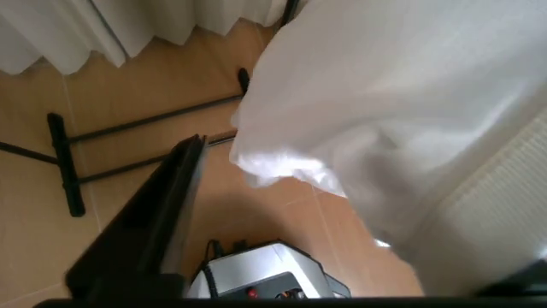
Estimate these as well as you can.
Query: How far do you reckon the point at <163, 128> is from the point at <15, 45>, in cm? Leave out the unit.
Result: 55.1
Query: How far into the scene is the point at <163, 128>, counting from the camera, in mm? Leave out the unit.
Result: 1146
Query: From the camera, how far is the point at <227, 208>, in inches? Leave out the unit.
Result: 44.5
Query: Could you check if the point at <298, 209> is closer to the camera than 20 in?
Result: Nope
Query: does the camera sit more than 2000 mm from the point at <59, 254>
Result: Nope
